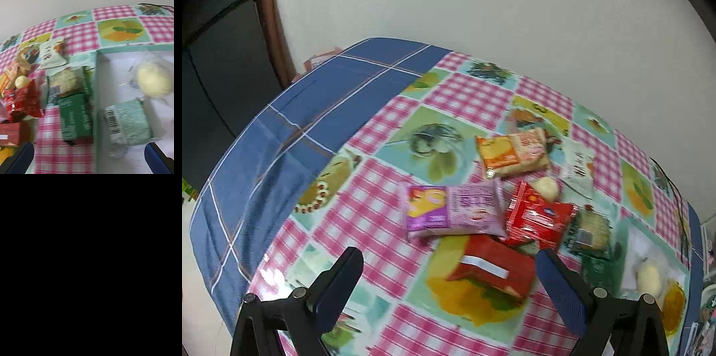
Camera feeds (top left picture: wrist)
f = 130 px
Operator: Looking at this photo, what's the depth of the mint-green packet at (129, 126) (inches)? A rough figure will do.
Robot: about 6 in
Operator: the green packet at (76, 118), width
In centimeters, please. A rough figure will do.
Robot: about 4 cm
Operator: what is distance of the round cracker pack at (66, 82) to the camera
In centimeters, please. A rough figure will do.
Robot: about 22 cm
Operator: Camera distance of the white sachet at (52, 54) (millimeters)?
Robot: about 265 mm
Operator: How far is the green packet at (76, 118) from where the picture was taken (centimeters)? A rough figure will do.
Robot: about 18 cm
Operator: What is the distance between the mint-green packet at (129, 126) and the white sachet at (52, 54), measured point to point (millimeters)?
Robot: about 212 mm
